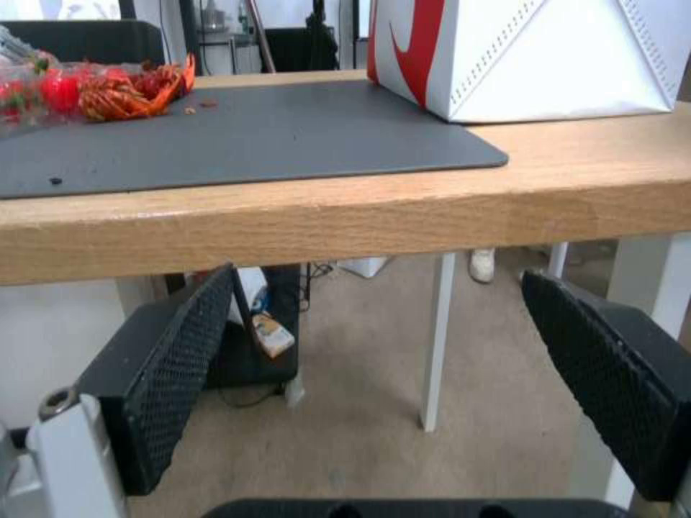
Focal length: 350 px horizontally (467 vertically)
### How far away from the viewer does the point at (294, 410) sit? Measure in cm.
107.7

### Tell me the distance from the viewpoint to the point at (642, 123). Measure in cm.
24.6

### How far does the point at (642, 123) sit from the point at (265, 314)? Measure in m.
1.133

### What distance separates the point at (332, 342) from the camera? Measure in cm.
130.9

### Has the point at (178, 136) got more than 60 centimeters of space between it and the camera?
no

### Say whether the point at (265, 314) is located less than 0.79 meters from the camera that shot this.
no

